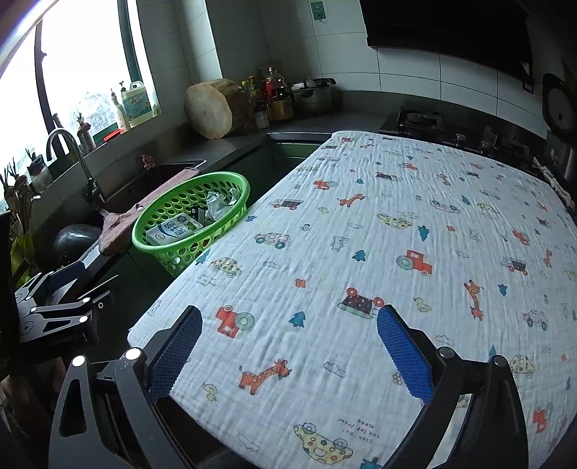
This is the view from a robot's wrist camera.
Q: closest to cam between the table located at (361,252) and the point at (192,189)?
A: table located at (361,252)
Q: Estimate the distance from the camera to the point at (326,115). [centimeters]
A: 93.5
Q: distance from camera to the point at (106,212), in centimeters?
A: 58.1
Q: Is the gap between the camera and the point at (433,333) smaller than 9 centimeters? (yes/no)
A: No.
Q: How far is the table located at (361,252) away from the point at (106,212), in centimeters?
A: 80.0
Q: distance camera the point at (297,397)
[centimeters]
A: 15.4
Q: I'm wondering how far the point at (326,115) is from the point at (385,140). [centimeters]
A: 50.1
Q: How far off is the point at (192,189) from the point at (297,397), in centimeters?
A: 51.5
